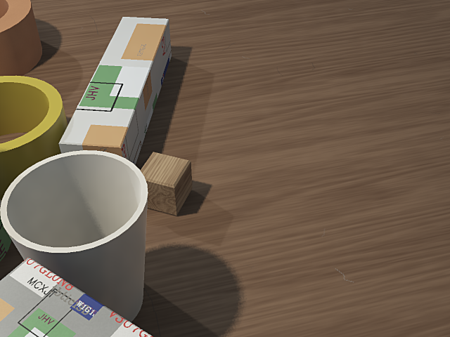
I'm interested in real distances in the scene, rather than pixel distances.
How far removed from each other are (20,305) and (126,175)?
0.096m

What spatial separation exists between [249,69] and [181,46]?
7.9 cm

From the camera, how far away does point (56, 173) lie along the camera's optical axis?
30.2cm

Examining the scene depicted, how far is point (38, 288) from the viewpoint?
0.229m

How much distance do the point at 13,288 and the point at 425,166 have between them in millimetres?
311

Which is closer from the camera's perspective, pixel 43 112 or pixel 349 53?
pixel 43 112

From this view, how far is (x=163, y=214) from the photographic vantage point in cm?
38.6

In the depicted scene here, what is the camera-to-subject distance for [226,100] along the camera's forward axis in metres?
0.488

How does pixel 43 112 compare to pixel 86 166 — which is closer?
pixel 86 166

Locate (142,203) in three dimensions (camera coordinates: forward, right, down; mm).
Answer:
(273, -40, 17)

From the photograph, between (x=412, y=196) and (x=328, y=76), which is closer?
(x=412, y=196)

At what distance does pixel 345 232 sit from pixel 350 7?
33.5 centimetres

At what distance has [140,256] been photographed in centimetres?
29.2

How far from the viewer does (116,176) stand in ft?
0.999

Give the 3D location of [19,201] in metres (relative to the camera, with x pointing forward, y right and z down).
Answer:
(0.286, -0.104, 0.017)

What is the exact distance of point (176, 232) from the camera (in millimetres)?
374

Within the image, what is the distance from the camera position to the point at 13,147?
0.365m

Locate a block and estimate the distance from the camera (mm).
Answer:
(167, 182), 369 mm

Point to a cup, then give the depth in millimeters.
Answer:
[81, 216], 323 millimeters
